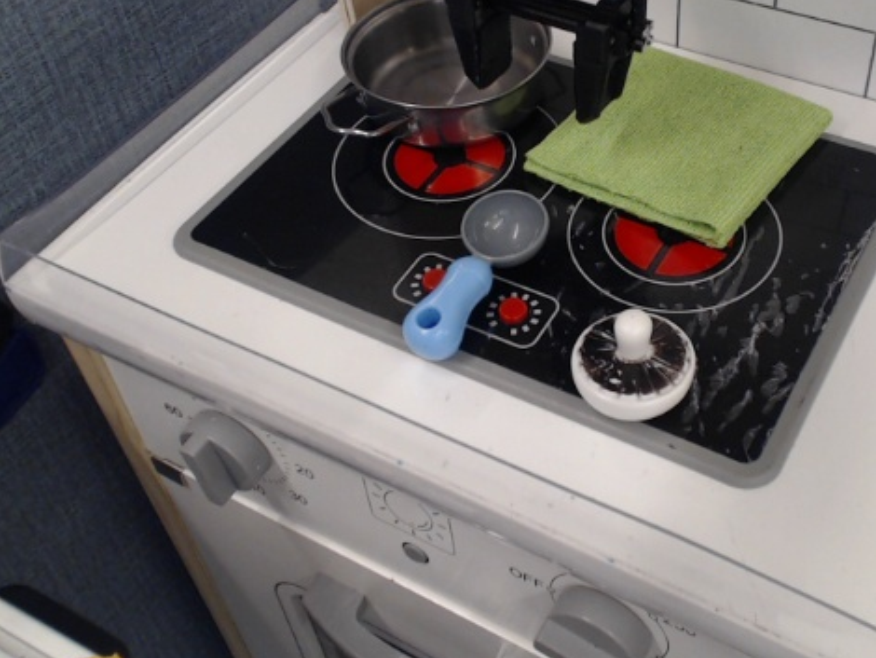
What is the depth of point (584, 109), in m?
0.481
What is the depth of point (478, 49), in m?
0.496
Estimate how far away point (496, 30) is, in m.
0.505
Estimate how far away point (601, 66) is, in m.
0.461
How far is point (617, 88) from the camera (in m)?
0.494
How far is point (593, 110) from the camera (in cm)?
47.9
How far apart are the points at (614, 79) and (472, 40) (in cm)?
6.3
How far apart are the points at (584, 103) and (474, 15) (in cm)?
6.1
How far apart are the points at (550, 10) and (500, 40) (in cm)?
4.8
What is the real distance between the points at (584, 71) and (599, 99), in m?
0.014
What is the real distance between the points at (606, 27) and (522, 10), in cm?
4.6
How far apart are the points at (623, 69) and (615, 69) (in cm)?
0.4
